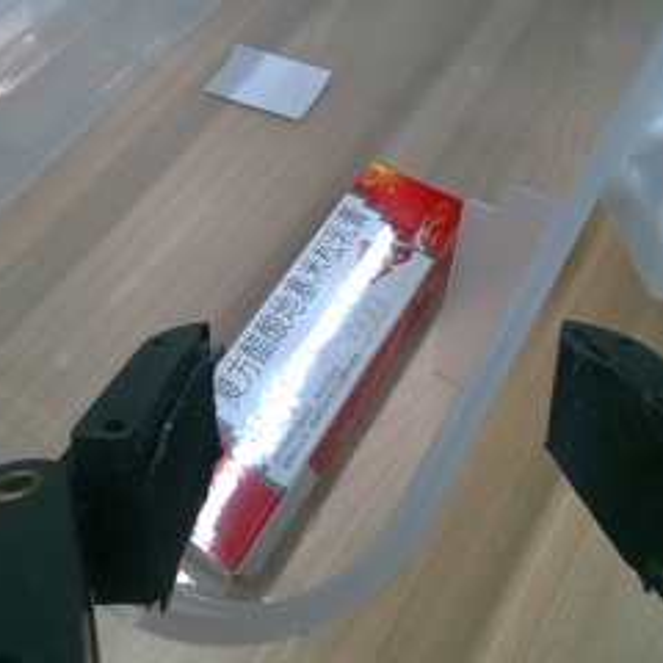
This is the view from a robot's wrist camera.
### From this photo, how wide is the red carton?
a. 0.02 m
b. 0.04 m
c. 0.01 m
b.

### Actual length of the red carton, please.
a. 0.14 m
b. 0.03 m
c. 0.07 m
a.

